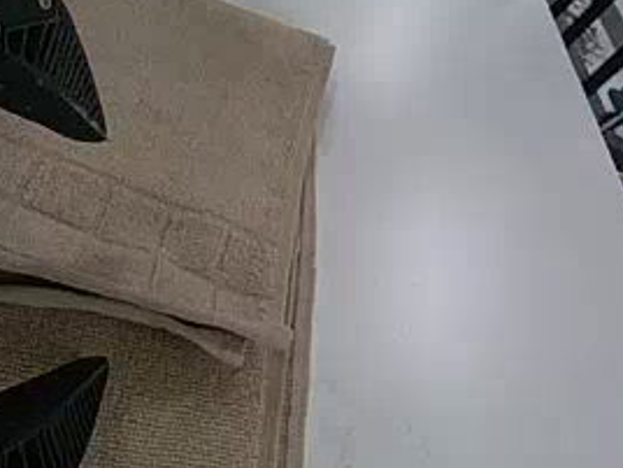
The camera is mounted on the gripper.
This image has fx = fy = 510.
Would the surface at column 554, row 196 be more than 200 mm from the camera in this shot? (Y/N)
Y
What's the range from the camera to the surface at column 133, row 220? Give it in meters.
0.228
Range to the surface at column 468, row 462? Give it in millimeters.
247
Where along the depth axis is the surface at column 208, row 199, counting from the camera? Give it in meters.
0.250
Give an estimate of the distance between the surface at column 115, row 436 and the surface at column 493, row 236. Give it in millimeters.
270
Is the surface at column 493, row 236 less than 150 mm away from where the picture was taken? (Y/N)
N
